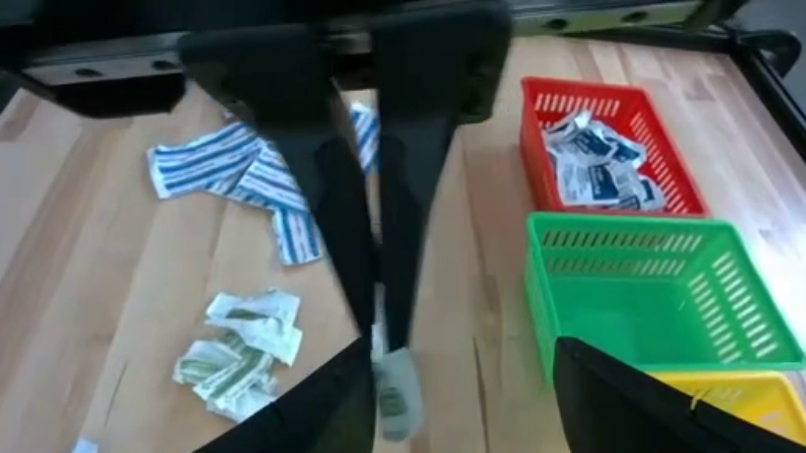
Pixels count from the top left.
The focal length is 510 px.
Question: right or left: to end up in the horizontal centre of the frame, which way does the yellow bin at pixel (753, 395) move?
Answer: Left

Question: To get to the yellow bin at pixel (753, 395), what vertical direction in the photo does the small green bin at pixel (645, 286) need to move in?
Answer: Down

Question: If the goal is alignment with the small green bin at pixel (645, 286), is the correct sideways move for the gripper right or left?
Answer: Right

